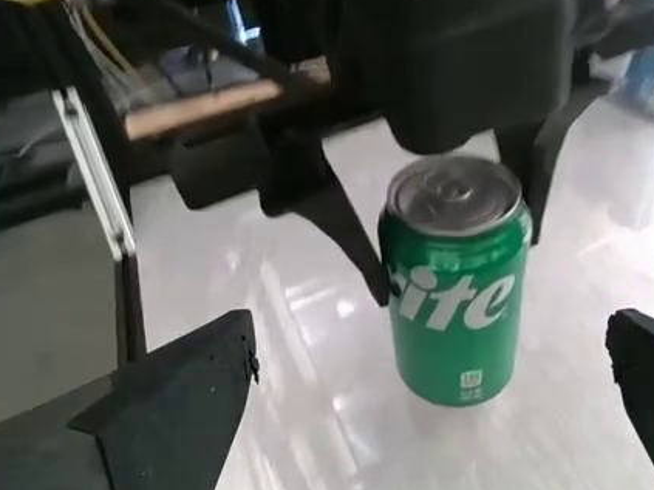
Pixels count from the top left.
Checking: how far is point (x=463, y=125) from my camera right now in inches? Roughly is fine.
5 inches

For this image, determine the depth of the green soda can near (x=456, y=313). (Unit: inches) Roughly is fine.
8 inches

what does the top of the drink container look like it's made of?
It looks like bare, silvery metal, probably aluminum.

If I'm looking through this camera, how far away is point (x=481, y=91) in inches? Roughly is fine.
4 inches

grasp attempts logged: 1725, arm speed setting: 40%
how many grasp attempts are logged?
1725 grasp attempts

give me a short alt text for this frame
A green Sprite can stands on a shiny white surface among black gripper parts.

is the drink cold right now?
Can't tell from a photo.

